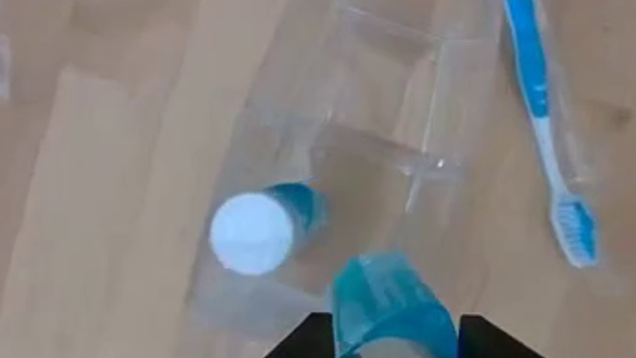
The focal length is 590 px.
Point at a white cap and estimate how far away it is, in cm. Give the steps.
Position in the image: (253, 229)
Opposite edges: (211, 233), (295, 233)
Apparent span = 295 - 211 = 84 px
Actual span: about 2.3 cm
Distance = focal length * actual span / apparent span = 590 * 2.3 / 84 = 16.2 cm
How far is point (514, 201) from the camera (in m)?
0.254
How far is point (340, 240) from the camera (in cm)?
25.5
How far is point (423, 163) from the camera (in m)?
0.252
